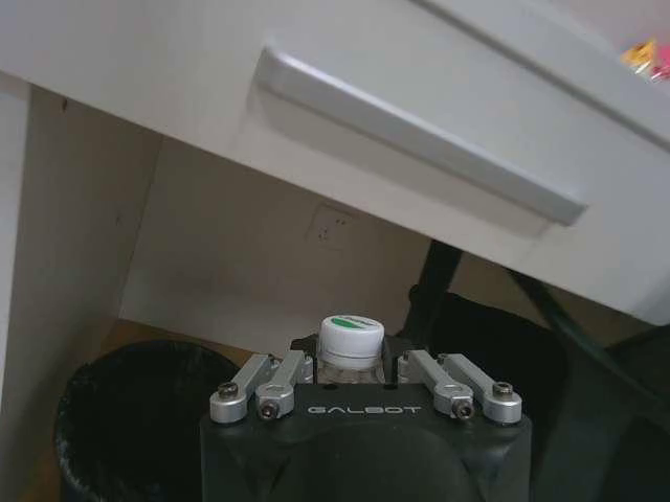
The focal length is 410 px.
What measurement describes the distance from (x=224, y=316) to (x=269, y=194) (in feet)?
0.96

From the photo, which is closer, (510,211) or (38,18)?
(38,18)

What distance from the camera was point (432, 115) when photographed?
251 mm

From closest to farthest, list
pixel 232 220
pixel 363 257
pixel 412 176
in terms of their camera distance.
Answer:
pixel 412 176
pixel 232 220
pixel 363 257

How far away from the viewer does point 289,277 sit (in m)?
0.84

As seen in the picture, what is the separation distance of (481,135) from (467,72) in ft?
0.13

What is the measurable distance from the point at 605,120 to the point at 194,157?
620 millimetres

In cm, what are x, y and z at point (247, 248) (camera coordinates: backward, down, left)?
(-79.9, -1.2, 16.0)

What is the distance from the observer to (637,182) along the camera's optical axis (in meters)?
0.29

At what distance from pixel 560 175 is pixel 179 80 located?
250 millimetres

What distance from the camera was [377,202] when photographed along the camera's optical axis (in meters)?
0.28

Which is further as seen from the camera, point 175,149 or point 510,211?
point 175,149

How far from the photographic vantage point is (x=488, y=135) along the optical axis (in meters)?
0.26

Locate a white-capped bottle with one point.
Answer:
(351,340)

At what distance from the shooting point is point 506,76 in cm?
24.3

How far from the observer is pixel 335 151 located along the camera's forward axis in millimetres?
256

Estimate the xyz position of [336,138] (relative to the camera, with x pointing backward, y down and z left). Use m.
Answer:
(-0.251, -0.071, -0.004)

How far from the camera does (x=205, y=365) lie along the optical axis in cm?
59.5
